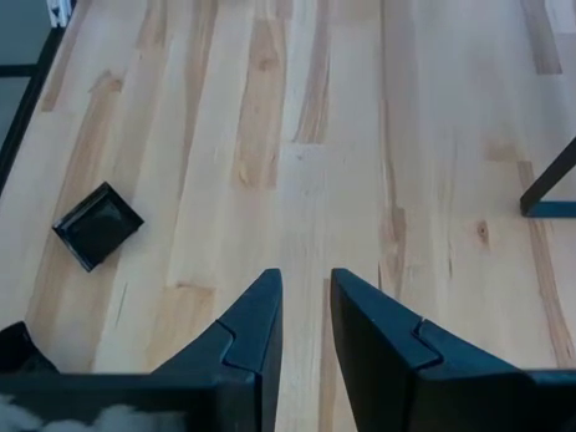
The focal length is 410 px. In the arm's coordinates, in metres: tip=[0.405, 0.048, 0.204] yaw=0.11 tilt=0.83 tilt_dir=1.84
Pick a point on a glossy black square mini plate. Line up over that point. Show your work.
Glossy black square mini plate: pixel (95, 228)
Where the gripper would land: (339, 372)
Gap right in the picture ≈ -0.206 m
Gap up in the picture ≈ 0.118 m
Picture right, in the arm's axes = (cos(yaw), sin(yaw)) = (cos(0.11), sin(0.11)) = (0.994, 0.110)
Picture up, in the arm's axes = (-sin(yaw), cos(yaw)) = (-0.110, 0.994)
Move = gap right * picture right + gap up * picture up = -0.206 * (0.994, 0.110) + 0.118 * (-0.110, 0.994) = (-0.218, 0.095) m
New position = tip + move = (0.405, 0.048) + (-0.218, 0.095) = (0.187, 0.143) m
Distance to move = sqrt((-0.218)^2 + 0.095^2) = 0.238 m
Lined up to begin with (within 0.02 m)? 0.238 >= 0.02, so no
